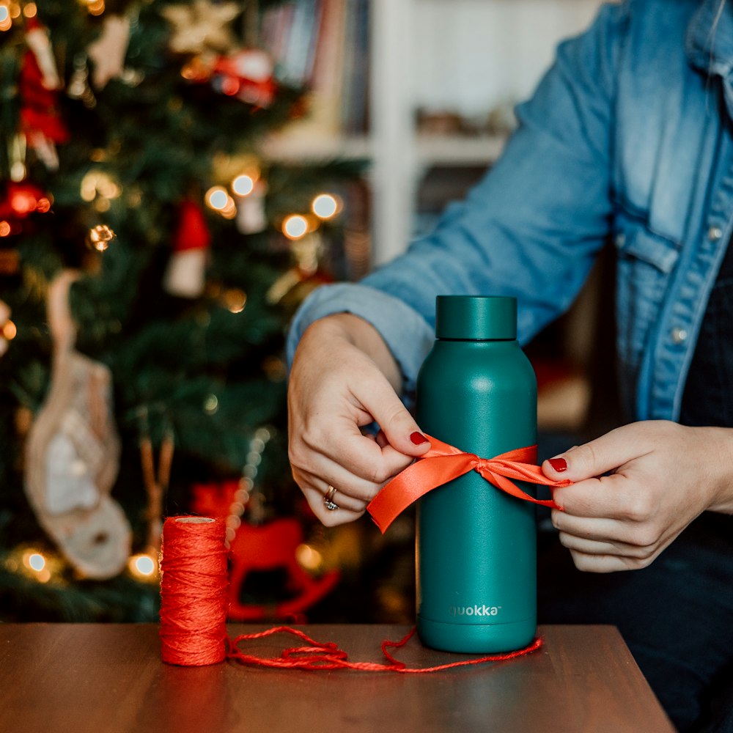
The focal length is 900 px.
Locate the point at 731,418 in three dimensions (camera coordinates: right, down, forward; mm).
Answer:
(370, 52, 915)

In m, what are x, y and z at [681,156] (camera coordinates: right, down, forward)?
(0.34, -0.23, 0.98)

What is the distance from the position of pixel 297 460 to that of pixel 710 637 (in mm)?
406

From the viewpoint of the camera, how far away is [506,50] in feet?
7.18

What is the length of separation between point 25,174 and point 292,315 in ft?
1.47

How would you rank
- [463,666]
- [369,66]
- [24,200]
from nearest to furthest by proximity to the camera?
1. [463,666]
2. [24,200]
3. [369,66]

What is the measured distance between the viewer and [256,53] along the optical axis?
4.79 feet

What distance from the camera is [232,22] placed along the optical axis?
1542 millimetres

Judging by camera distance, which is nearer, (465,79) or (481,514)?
(481,514)

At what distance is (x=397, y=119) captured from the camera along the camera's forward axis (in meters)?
2.10

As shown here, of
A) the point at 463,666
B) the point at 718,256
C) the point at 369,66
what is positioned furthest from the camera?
the point at 369,66

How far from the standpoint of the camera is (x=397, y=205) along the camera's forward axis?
2.12m

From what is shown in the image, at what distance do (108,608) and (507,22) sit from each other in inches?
64.6

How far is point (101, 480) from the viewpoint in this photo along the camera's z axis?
126cm

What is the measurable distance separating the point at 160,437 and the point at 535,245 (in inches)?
23.7

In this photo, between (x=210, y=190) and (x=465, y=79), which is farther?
(x=465, y=79)

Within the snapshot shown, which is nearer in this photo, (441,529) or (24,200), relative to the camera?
(441,529)

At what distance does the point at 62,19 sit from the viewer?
1.25 metres

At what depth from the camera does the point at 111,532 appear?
1259 mm

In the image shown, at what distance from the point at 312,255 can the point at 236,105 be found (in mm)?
289

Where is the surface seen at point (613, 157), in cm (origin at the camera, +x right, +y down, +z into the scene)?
(29, -24, 105)

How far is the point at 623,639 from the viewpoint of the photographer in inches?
29.8

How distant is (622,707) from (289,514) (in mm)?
983
